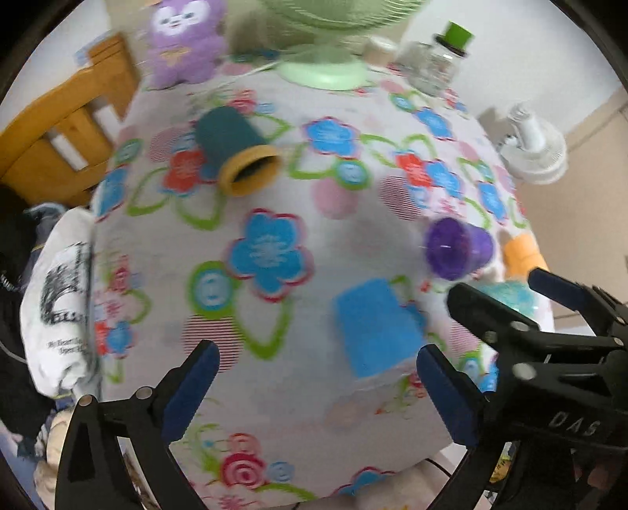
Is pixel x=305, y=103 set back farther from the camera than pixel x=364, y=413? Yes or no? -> yes
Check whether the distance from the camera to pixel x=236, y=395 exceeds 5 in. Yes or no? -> yes
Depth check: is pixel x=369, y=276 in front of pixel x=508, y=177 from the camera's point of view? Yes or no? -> yes
